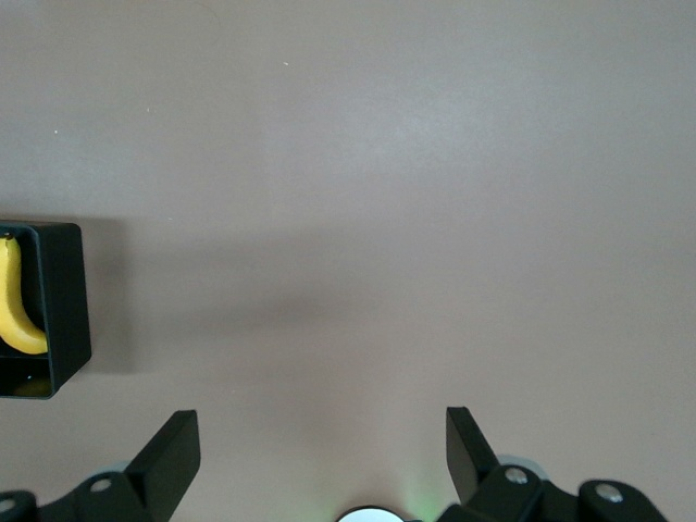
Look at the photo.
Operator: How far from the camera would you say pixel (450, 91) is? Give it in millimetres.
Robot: ~584 mm
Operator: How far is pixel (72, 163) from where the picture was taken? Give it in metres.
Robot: ~0.62 m
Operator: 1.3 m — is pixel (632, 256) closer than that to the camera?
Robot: yes
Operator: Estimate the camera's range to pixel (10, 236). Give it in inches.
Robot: ~24 in
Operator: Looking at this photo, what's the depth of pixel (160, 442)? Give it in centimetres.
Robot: ~12 cm
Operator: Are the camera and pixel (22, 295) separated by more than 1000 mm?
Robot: no
